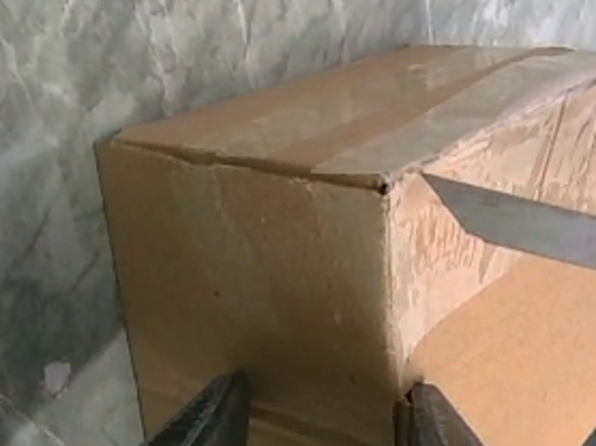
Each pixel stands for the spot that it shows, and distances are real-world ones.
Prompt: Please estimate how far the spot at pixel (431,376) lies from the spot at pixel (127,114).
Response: 7.2 centimeters.

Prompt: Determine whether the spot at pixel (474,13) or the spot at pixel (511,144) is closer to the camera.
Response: The spot at pixel (511,144).

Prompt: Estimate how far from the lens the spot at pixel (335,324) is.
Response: 13.0 centimeters.

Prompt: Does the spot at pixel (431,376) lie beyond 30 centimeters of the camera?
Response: No.

